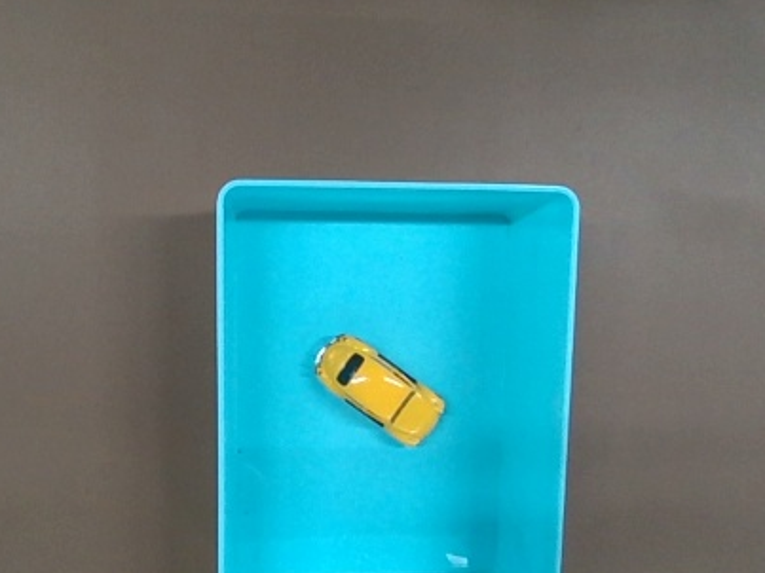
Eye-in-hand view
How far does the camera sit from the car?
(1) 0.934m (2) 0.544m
(2)
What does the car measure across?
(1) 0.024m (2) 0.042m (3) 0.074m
(2)
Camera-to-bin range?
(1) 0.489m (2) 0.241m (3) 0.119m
(1)
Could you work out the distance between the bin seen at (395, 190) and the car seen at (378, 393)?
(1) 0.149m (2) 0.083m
(1)
